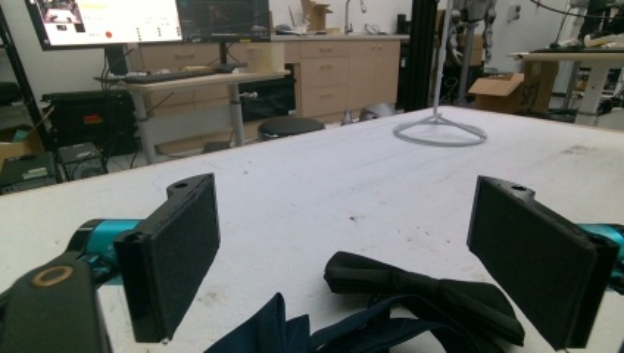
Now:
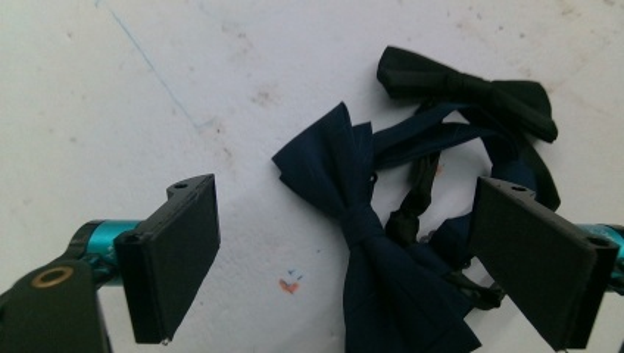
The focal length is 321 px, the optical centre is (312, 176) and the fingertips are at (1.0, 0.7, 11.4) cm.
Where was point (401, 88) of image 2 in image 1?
[342, 282]
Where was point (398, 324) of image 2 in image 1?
out of view
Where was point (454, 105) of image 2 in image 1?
[397, 296]
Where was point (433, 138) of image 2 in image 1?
[380, 335]
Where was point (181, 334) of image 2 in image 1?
out of view
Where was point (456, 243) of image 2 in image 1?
out of view
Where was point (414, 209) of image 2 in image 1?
out of view
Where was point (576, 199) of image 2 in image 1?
out of view
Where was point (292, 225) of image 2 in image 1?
out of view
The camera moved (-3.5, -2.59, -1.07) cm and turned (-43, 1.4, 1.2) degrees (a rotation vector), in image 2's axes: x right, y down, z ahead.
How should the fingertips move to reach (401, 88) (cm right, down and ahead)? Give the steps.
Same point in image 1: (342, 282)
Lens distortion: small
Corrected for the turn = (342, 282) rotated by (43, -1.4, -1.2) degrees = (334, 28)
Parallax in x = 334 - 401 = -67 px
Pixels from centre = 334 - 312 = 22 px
Depth = (focal length * move right - pixels from centre * move ahead) / parallax = (321 * (-3.5) - 22 * (-1.07)) / (-67) = (-1123.5 - (-23.54)) / (-67) = -1099.96 / (-67) = 16.4 cm
Right of the camera = (x - centre x) * depth / focal length = (401 - 312) * 16.4 / 321 = 4.5 cm
Down from the camera = (y - centre y) * depth / focal length = (88 - 176) * 16.4 / 321 = -4.5 cm
From the fingertips = (right, down, depth) - fingertips = (4.5, -4.5, 16.4) - (1.0, 0.7, 11.4) = (3.5, -5.2, 5.0) cm
If I closed now, would that point be between the fingertips? no
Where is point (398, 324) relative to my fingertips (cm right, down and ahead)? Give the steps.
Same point in image 1: out of view, so can't triangulate
Depth by eye ≈ 10.9 cm
Right of the camera = (x - centre x) * depth / focal length = (398 - 312) * 10.9 / 321 = 2.9 cm
Down from the camera = (y - centre y) * depth / focal length = (324 - 176) * 10.9 / 321 = 5.0 cm
From the fingertips = (right, down, depth) - fingertips = (2.9, 5.0, 10.9) - (1.0, 0.7, 11.4) = (1.9, 4.3, -0.5) cm
If I closed now, would that point be between the fingertips? no
